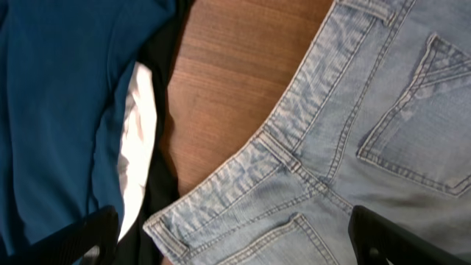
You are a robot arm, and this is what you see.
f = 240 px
To set a sponge in the same half of the image as the stitched pocket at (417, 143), should the robot put it in the left or right half?
A. right
B. left
=> A.
Would moving the gripper left in the camera's view bring it closer to the stitched pocket?
A. no
B. yes
=> A.
